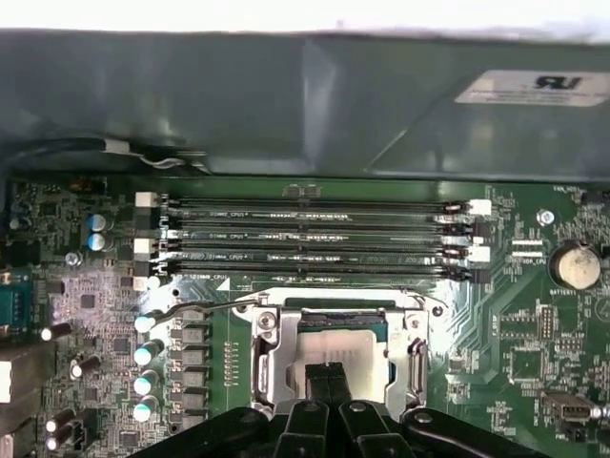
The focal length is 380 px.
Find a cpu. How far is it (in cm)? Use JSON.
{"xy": [345, 345], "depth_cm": 17.7}
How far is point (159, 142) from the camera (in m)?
0.138
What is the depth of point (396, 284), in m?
0.181
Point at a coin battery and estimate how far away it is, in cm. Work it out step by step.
Location: (576, 265)
Edges: (569, 287), (581, 242)
Size in pixels = sqrt((581 - 569)^2 + (287 - 242)^2) = 47 px
Physical size ≈ 2.2 cm
Distance from the camera = focal length * physical size / size in pixels = 380 * 2.2 / 47 = 17.8 cm
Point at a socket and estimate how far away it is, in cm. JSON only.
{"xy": [270, 358], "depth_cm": 17.0}
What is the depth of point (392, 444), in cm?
8.9
